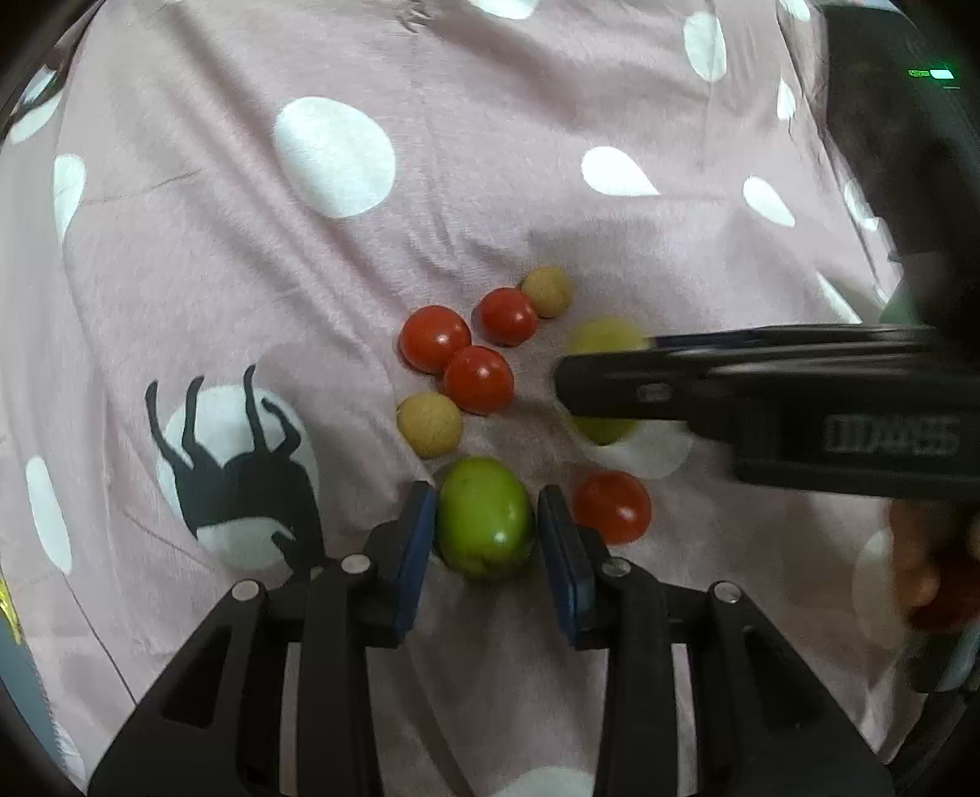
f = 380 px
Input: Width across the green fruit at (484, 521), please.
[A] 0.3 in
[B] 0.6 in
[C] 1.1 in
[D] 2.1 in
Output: C
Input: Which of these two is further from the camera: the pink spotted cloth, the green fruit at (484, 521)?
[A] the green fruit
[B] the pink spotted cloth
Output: B
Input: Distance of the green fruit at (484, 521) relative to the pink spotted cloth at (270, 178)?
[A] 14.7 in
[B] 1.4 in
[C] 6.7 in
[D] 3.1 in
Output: C
